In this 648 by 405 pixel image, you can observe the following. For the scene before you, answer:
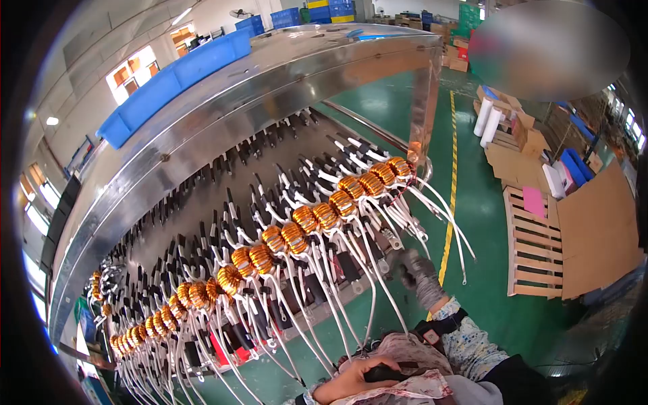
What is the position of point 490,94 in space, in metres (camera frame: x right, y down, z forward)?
(2.134, -1.490, 1.974)

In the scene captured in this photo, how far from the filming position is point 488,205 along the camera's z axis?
1.431 metres

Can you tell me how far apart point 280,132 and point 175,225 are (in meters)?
0.579

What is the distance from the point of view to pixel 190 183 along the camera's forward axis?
25.84 inches

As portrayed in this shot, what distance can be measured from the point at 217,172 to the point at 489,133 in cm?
244.7

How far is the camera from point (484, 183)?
1.536m

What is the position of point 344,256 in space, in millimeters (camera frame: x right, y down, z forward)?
(19, 115, 436)

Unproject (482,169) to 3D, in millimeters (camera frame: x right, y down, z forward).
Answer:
(1417, -315, 1628)

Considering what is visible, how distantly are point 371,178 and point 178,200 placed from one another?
2.502 feet

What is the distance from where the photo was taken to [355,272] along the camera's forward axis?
16.52 inches

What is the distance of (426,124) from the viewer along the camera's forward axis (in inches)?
15.33

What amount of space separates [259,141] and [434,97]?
67.2 centimetres

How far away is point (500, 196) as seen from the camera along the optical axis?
1.487m

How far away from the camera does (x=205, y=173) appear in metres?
0.728

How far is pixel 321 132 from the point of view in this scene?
807 mm

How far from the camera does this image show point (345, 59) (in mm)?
188
